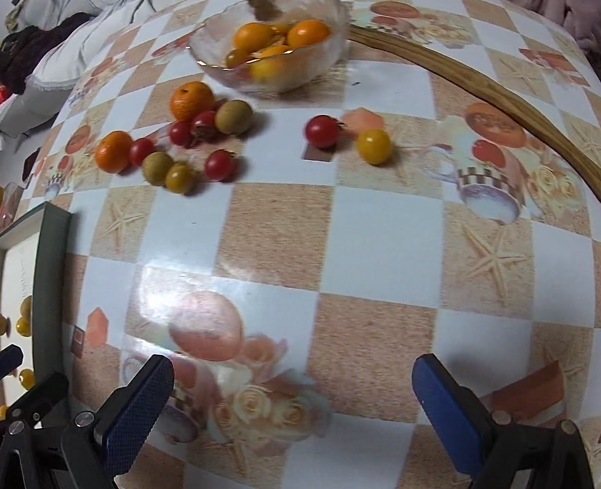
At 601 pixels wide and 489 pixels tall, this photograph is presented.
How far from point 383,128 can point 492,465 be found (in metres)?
0.186

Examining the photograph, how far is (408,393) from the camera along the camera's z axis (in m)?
0.127

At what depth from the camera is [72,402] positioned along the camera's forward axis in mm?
162

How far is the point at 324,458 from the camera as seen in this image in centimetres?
12.4

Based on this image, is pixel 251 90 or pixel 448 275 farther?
pixel 251 90

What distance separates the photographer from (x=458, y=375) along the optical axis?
124mm

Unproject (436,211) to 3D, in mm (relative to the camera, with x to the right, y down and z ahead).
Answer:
(79, -21, 152)

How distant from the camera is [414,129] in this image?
0.170m

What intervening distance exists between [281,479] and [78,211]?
11.19 inches

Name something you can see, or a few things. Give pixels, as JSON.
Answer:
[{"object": "glass bowl", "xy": [331, 19]}]

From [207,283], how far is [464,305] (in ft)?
0.491

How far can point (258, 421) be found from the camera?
137mm

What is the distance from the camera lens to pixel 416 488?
0.352ft

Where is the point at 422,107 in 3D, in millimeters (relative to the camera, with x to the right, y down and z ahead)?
(87, -100, 174)

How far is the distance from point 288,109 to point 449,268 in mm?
152

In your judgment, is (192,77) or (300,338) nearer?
(300,338)

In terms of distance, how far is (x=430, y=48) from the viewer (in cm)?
19.2

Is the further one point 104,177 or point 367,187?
point 104,177
